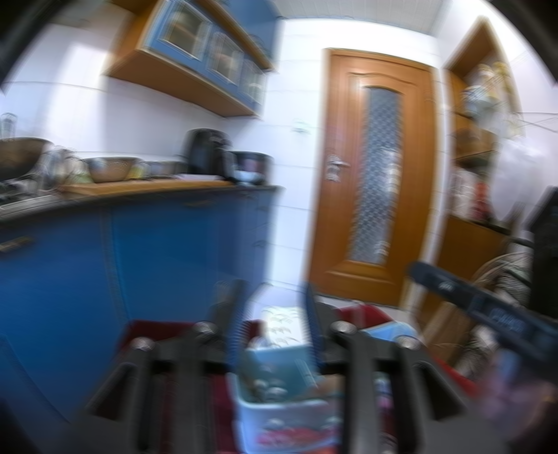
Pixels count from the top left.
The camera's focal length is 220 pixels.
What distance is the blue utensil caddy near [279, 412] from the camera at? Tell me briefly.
Depth: 11.2 cm.

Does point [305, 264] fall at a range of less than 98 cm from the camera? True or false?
False

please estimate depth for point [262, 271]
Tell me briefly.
About 158.8 cm from the camera.

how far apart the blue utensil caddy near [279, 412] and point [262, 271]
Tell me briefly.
Best guess: 149.1 cm.

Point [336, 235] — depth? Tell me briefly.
Around 150.4 cm.

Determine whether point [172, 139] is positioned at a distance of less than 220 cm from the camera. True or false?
True

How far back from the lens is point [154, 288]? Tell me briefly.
Maybe 57.8 cm.

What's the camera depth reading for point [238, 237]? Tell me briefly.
110.5 cm or so.

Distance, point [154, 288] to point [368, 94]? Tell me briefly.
About 169.7 cm, straight-line.

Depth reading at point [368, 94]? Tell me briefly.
122.3 cm from the camera.

